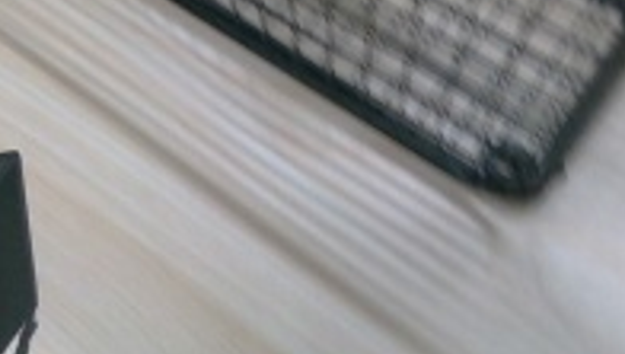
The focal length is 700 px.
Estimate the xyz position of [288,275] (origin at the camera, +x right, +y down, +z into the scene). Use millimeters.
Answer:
(-7, 29, 207)

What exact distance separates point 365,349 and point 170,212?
0.237 ft

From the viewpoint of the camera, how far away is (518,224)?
0.696 ft

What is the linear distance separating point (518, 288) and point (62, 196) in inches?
5.62

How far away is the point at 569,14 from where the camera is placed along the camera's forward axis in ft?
0.794

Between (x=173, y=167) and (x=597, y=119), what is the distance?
139 millimetres

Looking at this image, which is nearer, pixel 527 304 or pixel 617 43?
pixel 527 304

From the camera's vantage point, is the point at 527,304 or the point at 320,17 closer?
the point at 527,304

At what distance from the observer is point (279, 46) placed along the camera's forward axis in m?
0.238

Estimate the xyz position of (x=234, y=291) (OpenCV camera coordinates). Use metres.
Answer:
(-0.023, 0.033, 0.206)

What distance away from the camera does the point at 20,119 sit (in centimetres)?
23.4

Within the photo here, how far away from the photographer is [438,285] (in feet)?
0.672

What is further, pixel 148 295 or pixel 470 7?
pixel 470 7

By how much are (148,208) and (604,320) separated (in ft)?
0.454

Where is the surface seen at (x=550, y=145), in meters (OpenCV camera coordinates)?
(0.073, -0.010, 0.215)

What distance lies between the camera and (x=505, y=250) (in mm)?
209

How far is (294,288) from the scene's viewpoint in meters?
0.206

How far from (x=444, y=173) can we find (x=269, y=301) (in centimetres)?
6.7

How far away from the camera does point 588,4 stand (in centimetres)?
24.3

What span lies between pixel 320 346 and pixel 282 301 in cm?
1.7

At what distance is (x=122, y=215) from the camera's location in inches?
8.56
